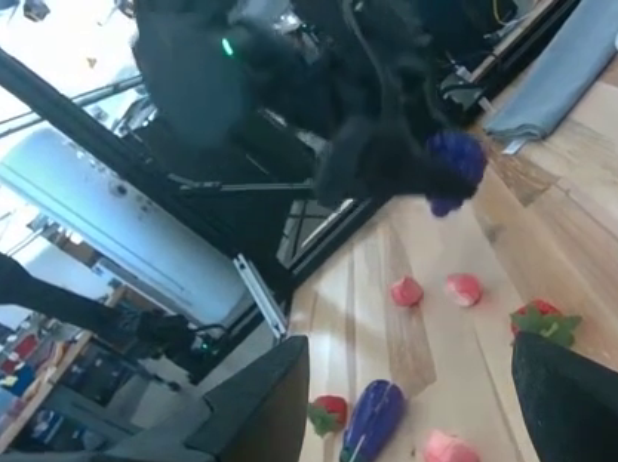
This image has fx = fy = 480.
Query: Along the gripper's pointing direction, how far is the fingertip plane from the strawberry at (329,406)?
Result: 26.7 cm.
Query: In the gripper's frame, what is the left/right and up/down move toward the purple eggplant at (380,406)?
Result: 0.1 cm left and 17.3 cm down.
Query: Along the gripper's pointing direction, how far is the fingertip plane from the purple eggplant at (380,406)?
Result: 21.4 cm.
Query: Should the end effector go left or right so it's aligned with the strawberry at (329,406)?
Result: Left.
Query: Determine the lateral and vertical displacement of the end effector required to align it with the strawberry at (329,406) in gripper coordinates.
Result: 4.5 cm left and 21.3 cm down.
